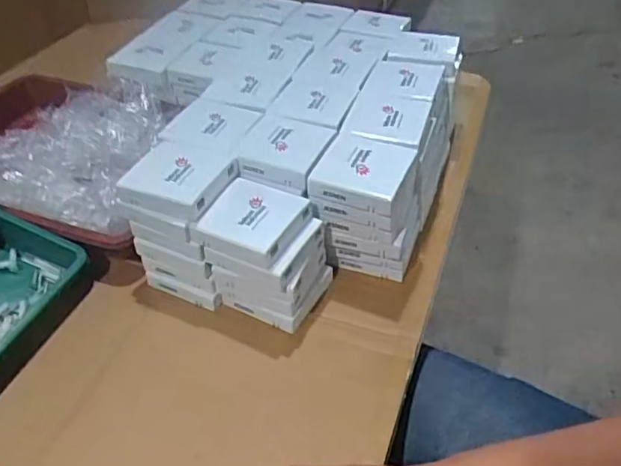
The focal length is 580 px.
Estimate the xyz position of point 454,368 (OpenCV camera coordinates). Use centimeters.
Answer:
(14.0, 13.2, 56.8)

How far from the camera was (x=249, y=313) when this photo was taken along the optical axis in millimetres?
584

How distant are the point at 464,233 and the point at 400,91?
39.64 inches

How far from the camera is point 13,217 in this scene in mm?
611

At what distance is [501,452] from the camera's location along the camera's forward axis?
12.10 inches

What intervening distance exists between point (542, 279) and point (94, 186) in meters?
1.326

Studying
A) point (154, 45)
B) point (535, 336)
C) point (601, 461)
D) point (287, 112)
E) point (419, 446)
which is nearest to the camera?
point (601, 461)

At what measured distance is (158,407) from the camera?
1.819ft

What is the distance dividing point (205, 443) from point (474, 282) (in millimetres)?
1179

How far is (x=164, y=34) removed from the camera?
0.802 meters

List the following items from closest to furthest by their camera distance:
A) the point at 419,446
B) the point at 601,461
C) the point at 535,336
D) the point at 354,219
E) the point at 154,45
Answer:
the point at 601,461 < the point at 419,446 < the point at 354,219 < the point at 154,45 < the point at 535,336

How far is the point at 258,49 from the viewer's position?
2.452 ft

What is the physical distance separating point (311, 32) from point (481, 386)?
1.719 feet

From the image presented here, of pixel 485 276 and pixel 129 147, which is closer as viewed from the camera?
pixel 129 147

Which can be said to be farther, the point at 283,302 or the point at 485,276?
the point at 485,276

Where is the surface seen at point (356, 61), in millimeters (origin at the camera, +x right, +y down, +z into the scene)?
(59, -216, 737)

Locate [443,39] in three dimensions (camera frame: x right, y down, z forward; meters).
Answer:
(0.178, -0.259, 0.779)

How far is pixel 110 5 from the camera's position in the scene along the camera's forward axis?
41.74 inches

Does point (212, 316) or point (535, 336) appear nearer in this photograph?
point (212, 316)

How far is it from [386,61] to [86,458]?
0.553 metres

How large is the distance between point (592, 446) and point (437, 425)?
213 mm

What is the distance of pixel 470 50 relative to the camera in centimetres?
219.1

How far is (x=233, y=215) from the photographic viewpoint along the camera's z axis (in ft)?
1.769
